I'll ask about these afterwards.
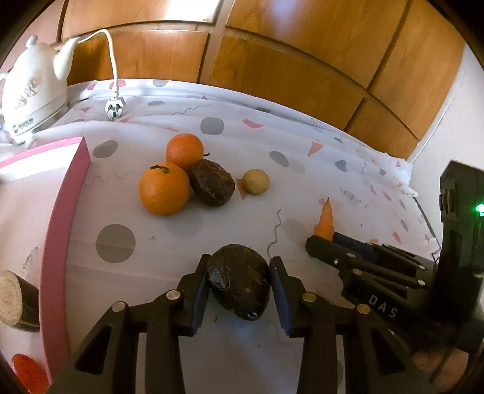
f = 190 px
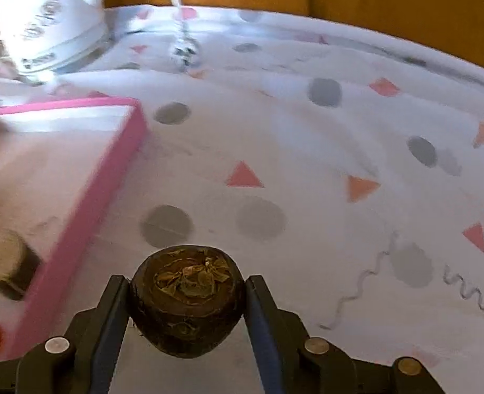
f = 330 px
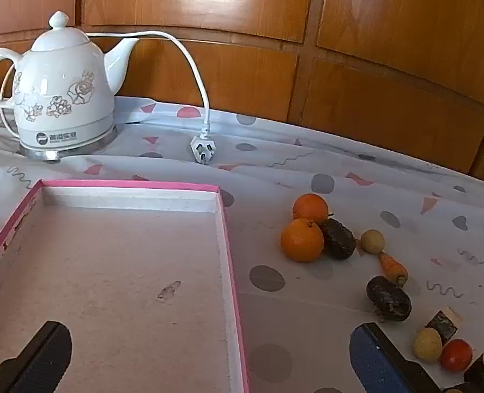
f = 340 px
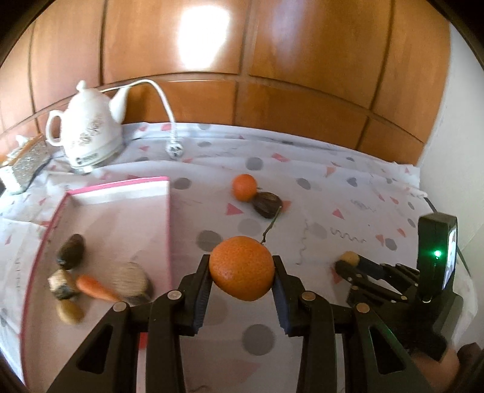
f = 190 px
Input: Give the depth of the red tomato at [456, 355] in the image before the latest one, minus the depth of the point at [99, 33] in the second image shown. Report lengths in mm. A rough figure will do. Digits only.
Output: -159
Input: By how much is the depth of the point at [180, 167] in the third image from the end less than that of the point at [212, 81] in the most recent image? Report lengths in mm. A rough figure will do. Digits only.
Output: 131
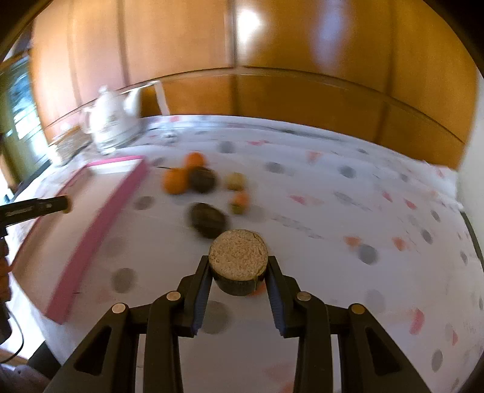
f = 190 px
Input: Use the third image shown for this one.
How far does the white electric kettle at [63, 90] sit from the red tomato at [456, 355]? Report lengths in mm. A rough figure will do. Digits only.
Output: 495
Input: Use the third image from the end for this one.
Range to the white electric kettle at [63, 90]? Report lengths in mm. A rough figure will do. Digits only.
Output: 358
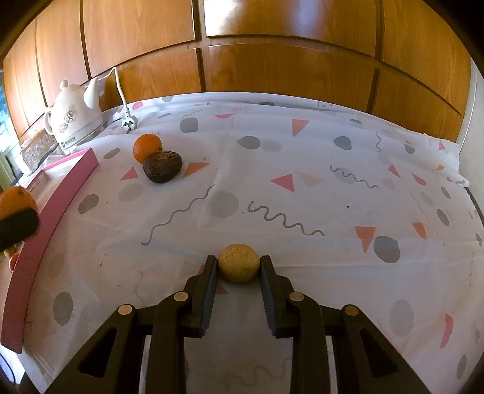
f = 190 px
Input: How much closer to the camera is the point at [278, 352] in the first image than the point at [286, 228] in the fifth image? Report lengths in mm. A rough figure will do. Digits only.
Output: 123
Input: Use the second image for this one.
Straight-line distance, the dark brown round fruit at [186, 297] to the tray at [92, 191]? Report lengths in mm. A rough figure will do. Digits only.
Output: 107
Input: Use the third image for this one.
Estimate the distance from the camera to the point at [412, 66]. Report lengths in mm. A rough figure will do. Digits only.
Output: 477
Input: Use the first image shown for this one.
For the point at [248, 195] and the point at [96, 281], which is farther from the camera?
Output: point at [248, 195]
